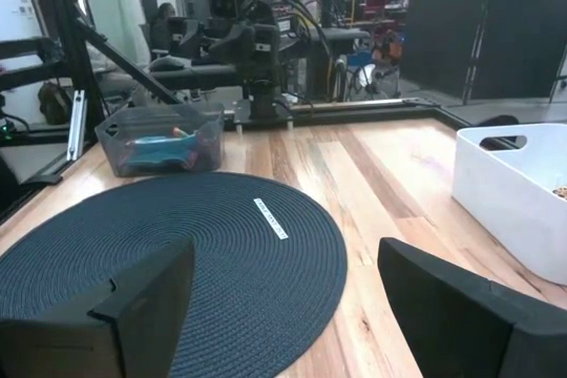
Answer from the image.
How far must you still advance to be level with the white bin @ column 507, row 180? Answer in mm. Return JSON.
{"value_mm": 210}
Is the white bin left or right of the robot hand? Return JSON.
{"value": "right"}
